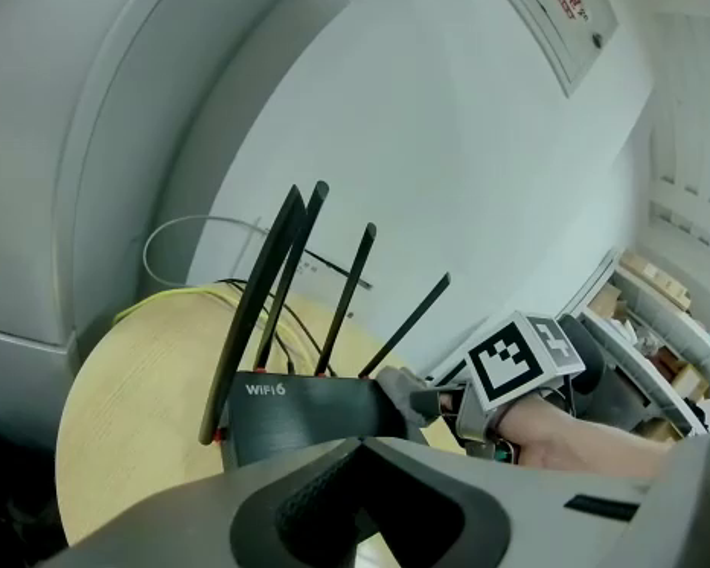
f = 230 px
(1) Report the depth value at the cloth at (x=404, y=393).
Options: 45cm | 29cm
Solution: 29cm
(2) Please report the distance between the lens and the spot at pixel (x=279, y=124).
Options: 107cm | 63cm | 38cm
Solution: 38cm
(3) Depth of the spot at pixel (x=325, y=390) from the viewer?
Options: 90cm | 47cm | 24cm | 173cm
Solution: 24cm
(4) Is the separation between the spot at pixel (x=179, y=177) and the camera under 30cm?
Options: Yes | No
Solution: No
